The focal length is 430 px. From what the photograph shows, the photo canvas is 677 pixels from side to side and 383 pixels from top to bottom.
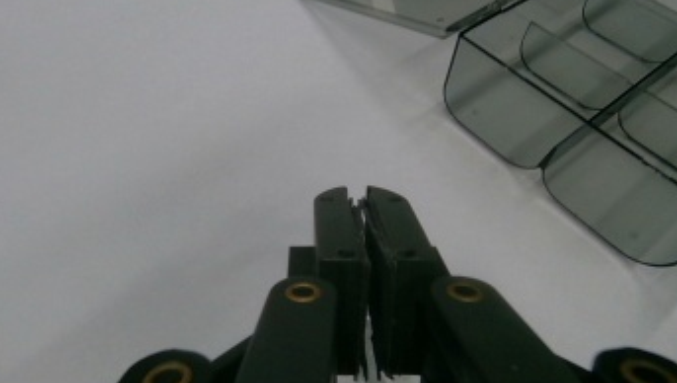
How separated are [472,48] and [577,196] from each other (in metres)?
0.082

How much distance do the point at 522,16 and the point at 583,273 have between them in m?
0.127

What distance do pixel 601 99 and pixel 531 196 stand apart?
0.080m

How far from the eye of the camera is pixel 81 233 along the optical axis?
0.580ft

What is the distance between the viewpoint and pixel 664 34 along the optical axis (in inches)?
10.53

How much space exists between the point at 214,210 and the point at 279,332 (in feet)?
0.440

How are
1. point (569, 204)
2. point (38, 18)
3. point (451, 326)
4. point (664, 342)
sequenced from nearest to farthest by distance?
point (451, 326), point (664, 342), point (569, 204), point (38, 18)

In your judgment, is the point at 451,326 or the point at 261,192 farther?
the point at 261,192

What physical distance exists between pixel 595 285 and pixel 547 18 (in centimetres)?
14.8

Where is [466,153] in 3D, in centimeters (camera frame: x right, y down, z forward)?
(6.2, -1.9, 21.2)

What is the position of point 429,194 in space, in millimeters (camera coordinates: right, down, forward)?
(41, 1, 197)

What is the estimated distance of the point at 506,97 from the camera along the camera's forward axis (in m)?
0.230

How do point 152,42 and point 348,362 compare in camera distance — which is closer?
point 348,362

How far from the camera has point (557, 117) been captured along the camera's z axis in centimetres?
22.6

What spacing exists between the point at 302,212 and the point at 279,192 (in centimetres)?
1.5

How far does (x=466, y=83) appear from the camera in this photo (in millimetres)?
202

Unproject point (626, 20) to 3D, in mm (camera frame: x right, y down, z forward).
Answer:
(176, -105, 274)

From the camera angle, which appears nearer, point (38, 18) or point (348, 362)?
point (348, 362)

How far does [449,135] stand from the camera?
0.217 meters

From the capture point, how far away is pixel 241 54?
0.797 feet

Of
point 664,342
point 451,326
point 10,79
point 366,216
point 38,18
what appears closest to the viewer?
point 451,326

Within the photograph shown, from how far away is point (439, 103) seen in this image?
0.752 ft

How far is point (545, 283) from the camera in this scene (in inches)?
6.95
